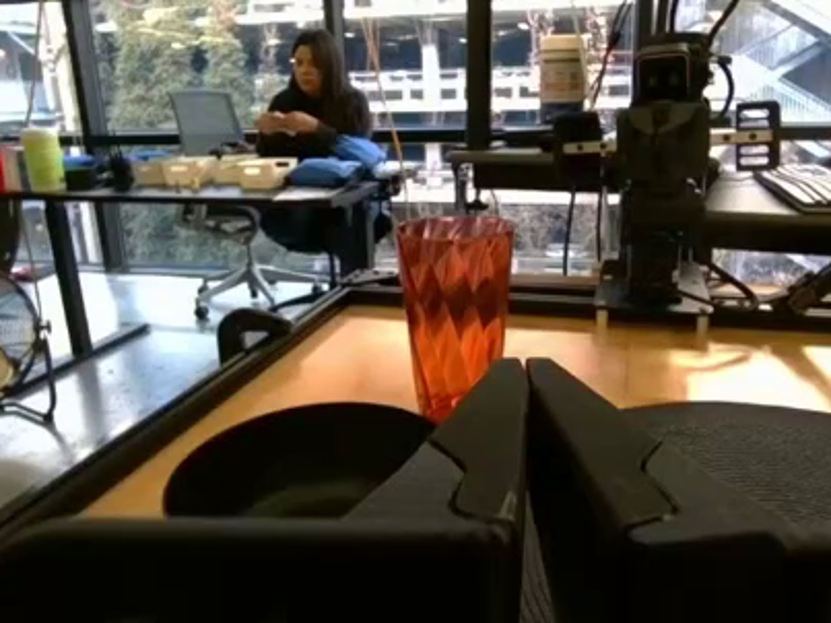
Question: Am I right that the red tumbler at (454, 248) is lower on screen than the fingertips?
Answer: no

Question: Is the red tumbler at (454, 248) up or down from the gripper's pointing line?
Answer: down

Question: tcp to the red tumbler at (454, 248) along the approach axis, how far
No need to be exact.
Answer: ~36 centimetres

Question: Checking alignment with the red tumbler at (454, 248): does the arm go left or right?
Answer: left

